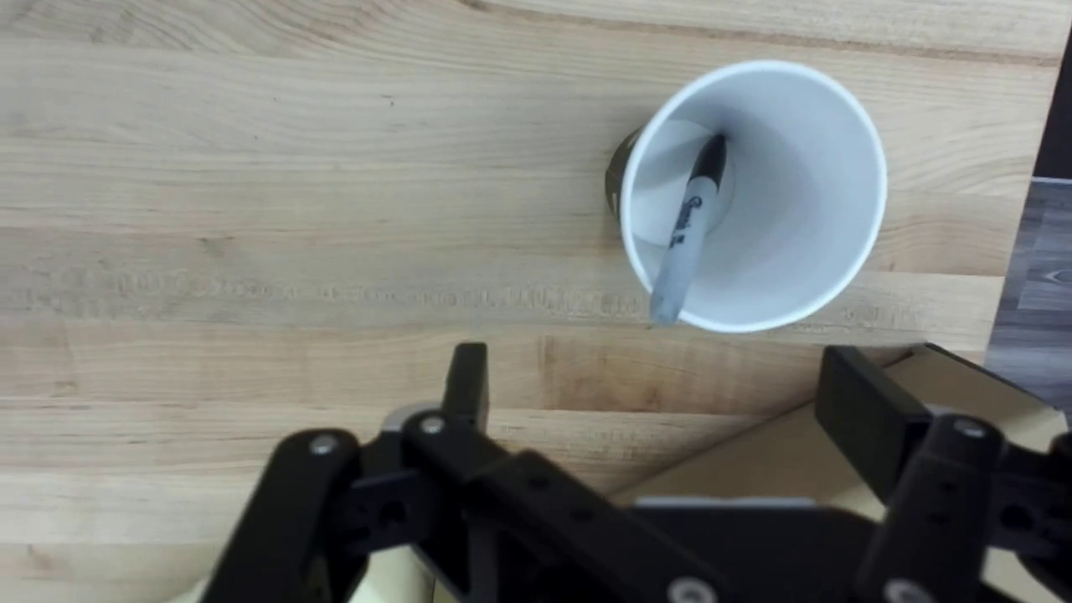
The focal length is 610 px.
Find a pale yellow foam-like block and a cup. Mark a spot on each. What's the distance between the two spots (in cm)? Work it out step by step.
Pale yellow foam-like block: at (411, 580), depth ~ 32.4 cm
Cup: at (791, 239), depth ~ 24.2 cm
Gap across the image ~ 23.9 cm
Depth gap = 32.4 - 24.2 = 8.2 cm
Total distance = sqrt(gap across the image**2 + depth gap**2) = sqrt(23.9**2 + 8.2**2) = 25.3 cm
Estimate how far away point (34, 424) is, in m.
0.309
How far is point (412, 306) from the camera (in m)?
0.308
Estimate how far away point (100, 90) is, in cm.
27.3
